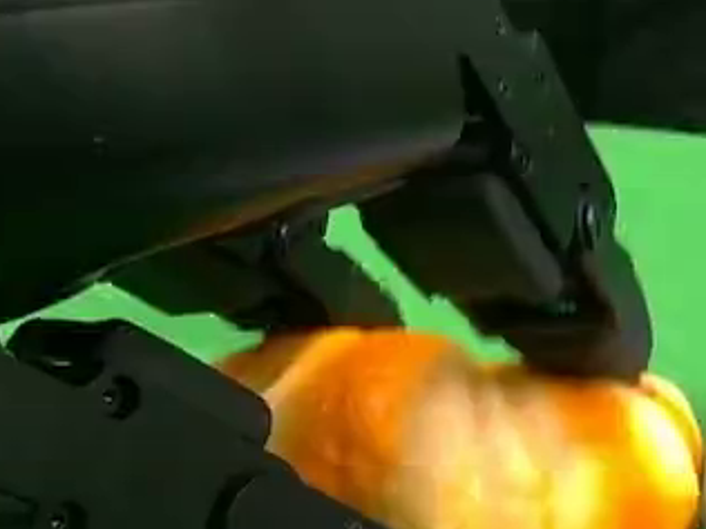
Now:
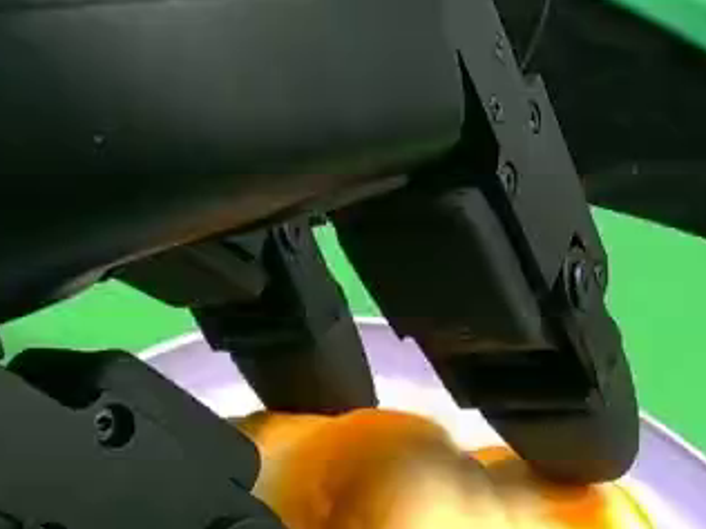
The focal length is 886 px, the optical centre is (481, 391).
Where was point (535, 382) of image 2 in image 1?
moved
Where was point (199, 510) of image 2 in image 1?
on the gripper
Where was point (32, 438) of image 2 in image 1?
on the gripper
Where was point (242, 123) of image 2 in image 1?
on the gripper
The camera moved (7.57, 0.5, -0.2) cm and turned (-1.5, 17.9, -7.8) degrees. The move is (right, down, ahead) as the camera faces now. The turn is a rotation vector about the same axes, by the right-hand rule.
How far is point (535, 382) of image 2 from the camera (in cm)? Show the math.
In image 1: it moved, so can't triangulate
Estimated depth ≈ 14.1 cm
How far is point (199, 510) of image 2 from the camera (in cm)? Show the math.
In image 1: it moves with the camera, so can't triangulate
Estimated depth ≈ 9.7 cm
